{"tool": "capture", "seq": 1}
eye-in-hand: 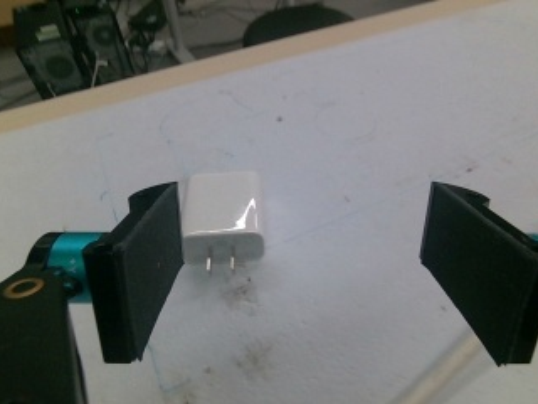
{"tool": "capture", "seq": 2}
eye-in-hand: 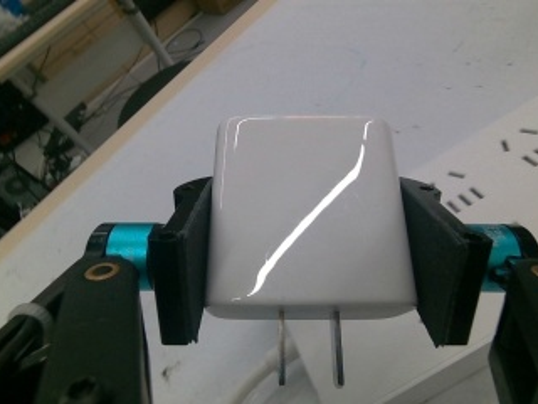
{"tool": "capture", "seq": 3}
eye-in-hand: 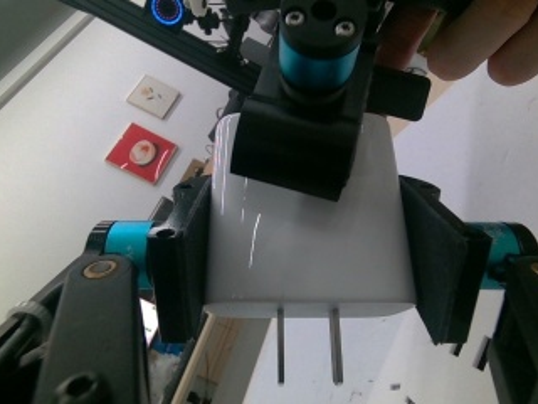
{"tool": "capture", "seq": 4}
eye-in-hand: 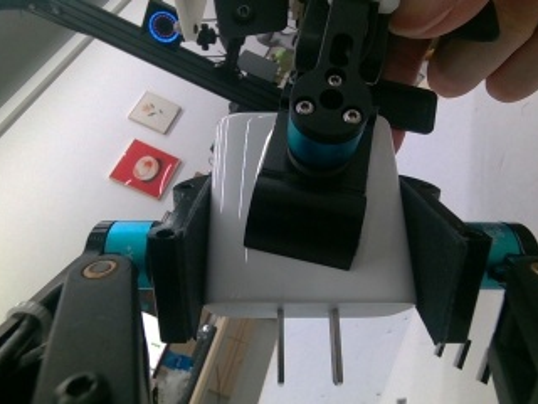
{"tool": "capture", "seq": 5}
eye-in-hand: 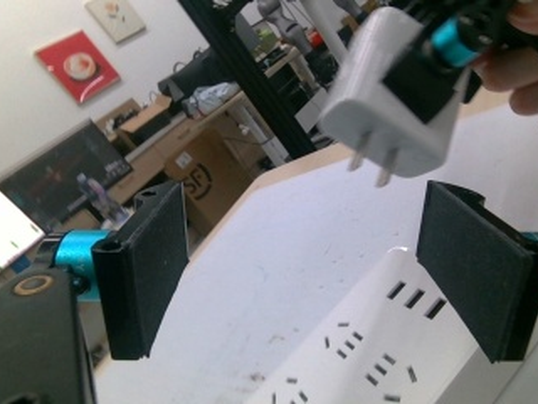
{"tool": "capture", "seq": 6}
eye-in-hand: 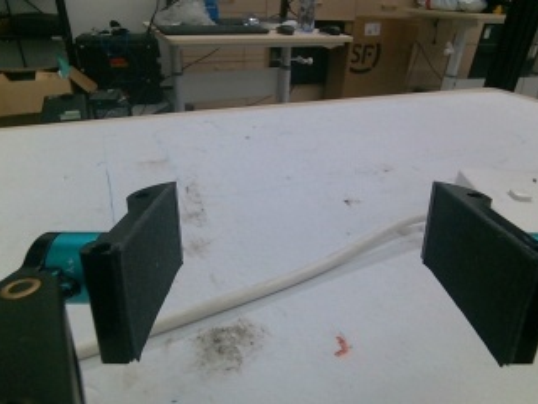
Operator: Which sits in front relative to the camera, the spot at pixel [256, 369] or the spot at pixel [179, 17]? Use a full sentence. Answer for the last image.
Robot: Measured from the camera, the closer of the spot at pixel [256, 369] and the spot at pixel [179, 17] is the spot at pixel [256, 369].
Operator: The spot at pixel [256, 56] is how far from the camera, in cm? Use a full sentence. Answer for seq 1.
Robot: The camera's distance to the spot at pixel [256, 56] comes out to 40.6 centimeters.
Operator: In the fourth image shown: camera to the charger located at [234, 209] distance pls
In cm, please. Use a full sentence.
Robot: From the lens, the charger located at [234, 209] is about 8.4 centimeters away.
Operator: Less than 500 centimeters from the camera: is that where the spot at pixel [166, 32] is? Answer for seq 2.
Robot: yes
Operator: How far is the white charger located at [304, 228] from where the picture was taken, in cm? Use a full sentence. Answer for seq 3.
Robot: Judging by eye, the white charger located at [304, 228] is 8.3 centimeters from the camera.
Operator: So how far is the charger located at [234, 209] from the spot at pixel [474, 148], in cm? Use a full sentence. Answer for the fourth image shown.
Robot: The charger located at [234, 209] and the spot at pixel [474, 148] sit about 24.0 centimeters from each other.
